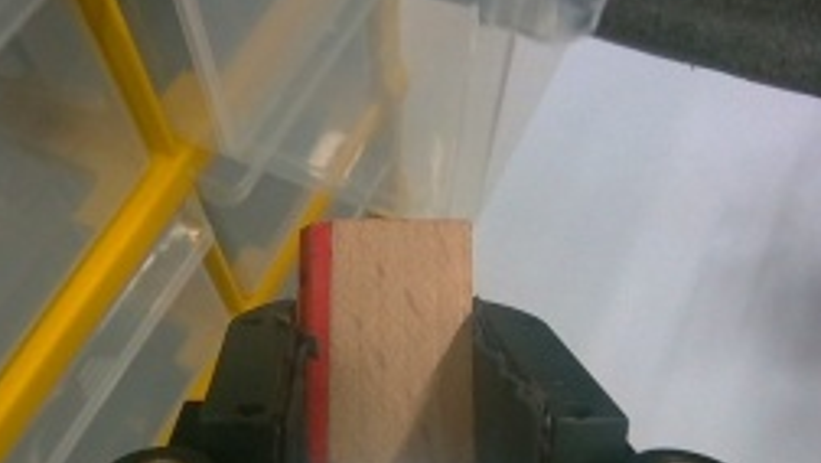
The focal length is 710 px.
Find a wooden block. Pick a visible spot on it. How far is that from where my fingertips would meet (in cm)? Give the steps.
Where the fingertips would meet: at (376, 386), depth ≈ 11.4 cm
Wooden block: at (386, 265), depth ≈ 8.8 cm
Ahead = object depth - fingertip depth = 8.8 - 11.4 = -2.6 cm
Right of the fingertips ≈ -0.1 cm
Down from the fingertips ≈ -1.7 cm
Distance = sqrt(ahead^2 + right^2 + down^2) = sqrt((-2.6)^2 + (-0.1)^2 + (-1.7)^2) = 3.1 cm
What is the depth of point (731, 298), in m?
0.390
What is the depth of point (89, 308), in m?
0.187
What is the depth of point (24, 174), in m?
0.157
